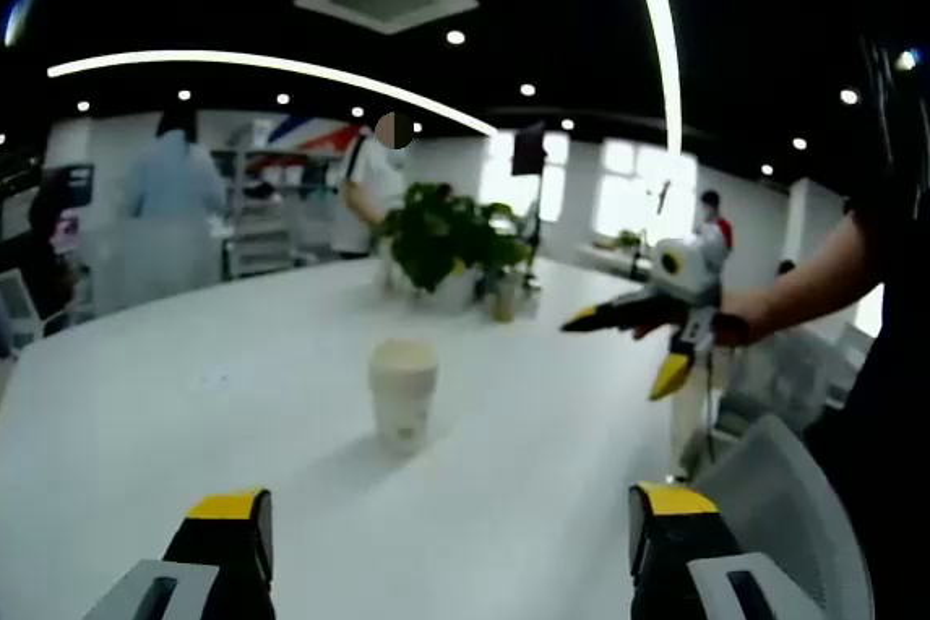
(1) Toward the potted plant in the image: is the pale paper cup moved up or down?
[1] up
[2] down
Solution: [1]
(2) For grasp planning: is the width of the pale paper cup less than 30 mm?
[1] No
[2] Yes
Solution: [1]
(3) Moving the potted plant so it sits at the pale paper cup: farther from the camera, or closer to the camera?
[1] closer
[2] farther
Solution: [1]
